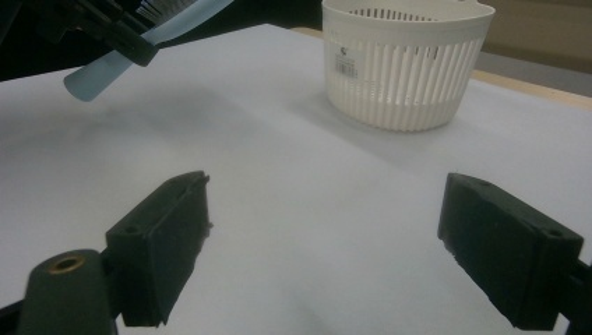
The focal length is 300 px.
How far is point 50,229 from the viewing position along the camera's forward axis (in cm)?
21.0

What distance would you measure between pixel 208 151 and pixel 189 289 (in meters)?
0.137

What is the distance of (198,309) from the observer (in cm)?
16.3

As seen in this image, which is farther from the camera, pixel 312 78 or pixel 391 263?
pixel 312 78

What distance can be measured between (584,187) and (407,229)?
14.3cm

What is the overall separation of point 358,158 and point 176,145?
0.170 m

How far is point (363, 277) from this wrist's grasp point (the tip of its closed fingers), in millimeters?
91

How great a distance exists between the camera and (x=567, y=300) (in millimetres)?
64

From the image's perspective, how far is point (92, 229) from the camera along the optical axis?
0.686 feet

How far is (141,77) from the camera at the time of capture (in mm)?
424

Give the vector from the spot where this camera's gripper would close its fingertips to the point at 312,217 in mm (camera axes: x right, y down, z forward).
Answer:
(3, 28, 101)

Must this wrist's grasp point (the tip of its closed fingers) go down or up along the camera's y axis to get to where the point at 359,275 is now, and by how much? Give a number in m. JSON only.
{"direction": "down", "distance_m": 0.057}

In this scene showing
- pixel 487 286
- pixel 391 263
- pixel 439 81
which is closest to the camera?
pixel 487 286

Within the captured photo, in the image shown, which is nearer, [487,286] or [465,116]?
[487,286]

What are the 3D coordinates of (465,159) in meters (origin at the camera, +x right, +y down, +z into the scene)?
(0.145, -0.006, 0.257)

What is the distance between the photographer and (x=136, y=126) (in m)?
0.319

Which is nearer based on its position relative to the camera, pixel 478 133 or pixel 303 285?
pixel 303 285

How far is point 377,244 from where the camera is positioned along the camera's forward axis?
0.193 metres

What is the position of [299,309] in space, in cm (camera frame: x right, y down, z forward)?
(0.2, 7.6, 16.2)

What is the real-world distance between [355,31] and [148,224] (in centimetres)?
24.5

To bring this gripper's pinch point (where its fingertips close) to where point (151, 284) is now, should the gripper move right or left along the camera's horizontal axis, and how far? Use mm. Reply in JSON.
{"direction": "left", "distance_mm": 39}

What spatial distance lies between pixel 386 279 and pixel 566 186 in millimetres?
166

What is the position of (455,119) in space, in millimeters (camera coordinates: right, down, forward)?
(165, -49, 312)

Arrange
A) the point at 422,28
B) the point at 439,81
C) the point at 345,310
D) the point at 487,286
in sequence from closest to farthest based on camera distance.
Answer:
1. the point at 487,286
2. the point at 345,310
3. the point at 422,28
4. the point at 439,81

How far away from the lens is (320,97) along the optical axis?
0.361 metres

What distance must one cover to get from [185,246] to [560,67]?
180.8 cm

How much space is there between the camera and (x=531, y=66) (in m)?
1.409
